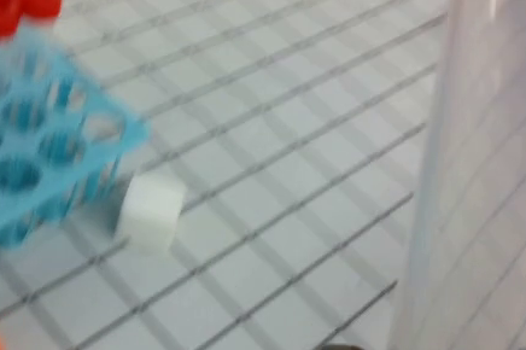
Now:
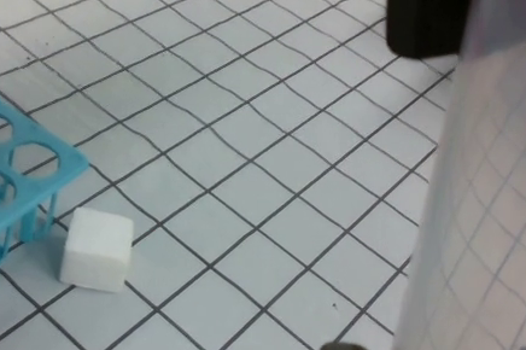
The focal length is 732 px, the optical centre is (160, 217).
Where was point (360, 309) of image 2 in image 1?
[380, 292]
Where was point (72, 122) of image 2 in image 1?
[136, 98]
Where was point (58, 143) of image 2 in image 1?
[123, 115]
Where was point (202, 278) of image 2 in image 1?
[239, 248]
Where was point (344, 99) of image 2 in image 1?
[393, 97]
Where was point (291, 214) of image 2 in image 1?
[328, 200]
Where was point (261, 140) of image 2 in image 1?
[308, 130]
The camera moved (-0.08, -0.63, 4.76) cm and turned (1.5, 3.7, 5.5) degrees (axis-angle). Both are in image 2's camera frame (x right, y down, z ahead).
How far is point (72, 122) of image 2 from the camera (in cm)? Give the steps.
Match in image 1: (136, 98)
Lens distortion: small
Without the rotation = (136, 98) rotated by (-1.5, -3.7, -5.5) degrees = (78, 122)
Disparity in x = 78 - 72 = 6 px, too small to triangulate
Depth ≈ 49.2 cm
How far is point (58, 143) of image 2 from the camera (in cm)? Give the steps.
Match in image 1: (123, 115)
Lens distortion: small
Without the rotation = (123, 115) rotated by (-1.5, -3.7, -5.5) degrees = (67, 140)
Disparity in x = 67 - 58 = 9 px, too small to triangulate
Depth ≈ 39.0 cm
